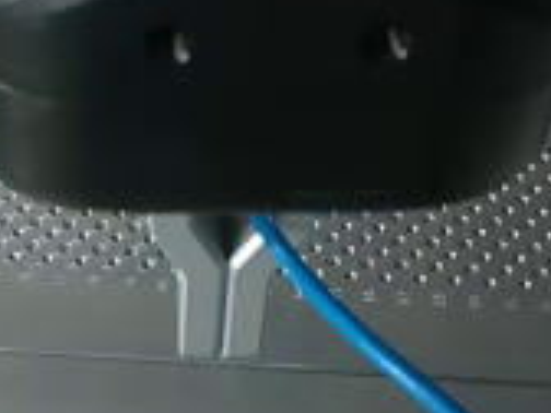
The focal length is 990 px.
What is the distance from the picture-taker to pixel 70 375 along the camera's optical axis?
520mm

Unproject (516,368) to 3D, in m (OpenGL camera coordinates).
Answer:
(0.130, -0.089, -0.560)

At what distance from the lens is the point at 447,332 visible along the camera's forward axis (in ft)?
1.878

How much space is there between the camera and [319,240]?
612 mm

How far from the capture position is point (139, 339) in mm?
544

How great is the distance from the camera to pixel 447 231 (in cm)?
63.0

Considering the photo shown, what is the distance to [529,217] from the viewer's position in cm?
64.5

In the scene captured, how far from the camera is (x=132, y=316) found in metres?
0.554

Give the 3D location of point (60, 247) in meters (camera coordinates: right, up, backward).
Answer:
(-0.128, -0.024, -0.585)

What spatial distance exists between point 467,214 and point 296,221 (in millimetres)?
107

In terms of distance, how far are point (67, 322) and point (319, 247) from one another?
0.160 metres

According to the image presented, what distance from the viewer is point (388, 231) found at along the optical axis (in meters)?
0.624

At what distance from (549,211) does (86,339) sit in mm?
302

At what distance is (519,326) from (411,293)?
61 millimetres

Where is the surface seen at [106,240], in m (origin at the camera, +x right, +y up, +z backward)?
(-0.101, -0.020, -0.593)

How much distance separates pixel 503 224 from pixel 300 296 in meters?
0.143

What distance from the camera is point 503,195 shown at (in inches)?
25.90
